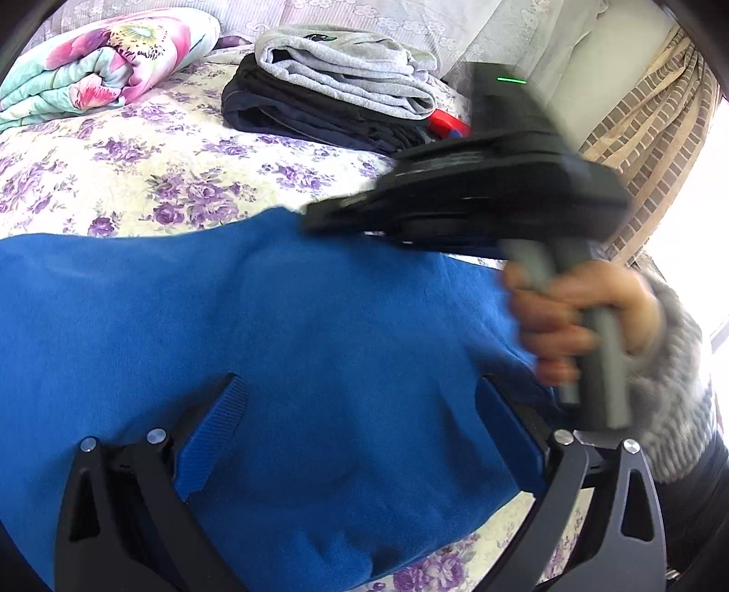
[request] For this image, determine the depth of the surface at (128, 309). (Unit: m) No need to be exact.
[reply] 0.09 metres.
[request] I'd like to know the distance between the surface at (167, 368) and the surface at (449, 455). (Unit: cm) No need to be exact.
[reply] Approximately 13 centimetres.
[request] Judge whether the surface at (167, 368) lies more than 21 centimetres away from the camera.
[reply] No.
